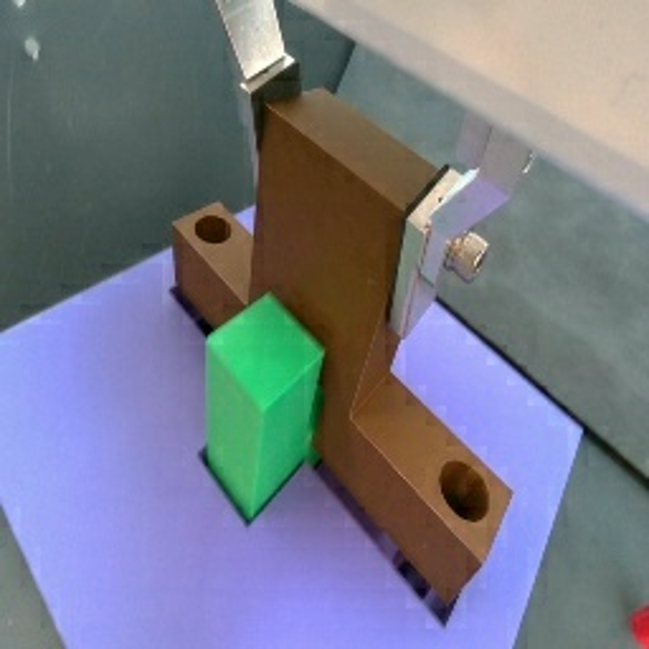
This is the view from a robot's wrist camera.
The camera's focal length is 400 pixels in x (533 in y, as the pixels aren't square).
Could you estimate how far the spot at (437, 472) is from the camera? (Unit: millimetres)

Somewhere near 150 millimetres.

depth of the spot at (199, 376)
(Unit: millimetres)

Approximately 195 millimetres.

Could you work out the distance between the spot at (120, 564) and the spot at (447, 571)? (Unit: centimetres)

Roughly 12.0 centimetres.

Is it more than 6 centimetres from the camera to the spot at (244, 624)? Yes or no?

yes

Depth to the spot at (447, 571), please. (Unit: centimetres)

That's 14.6 centimetres.

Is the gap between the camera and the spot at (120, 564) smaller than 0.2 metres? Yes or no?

yes

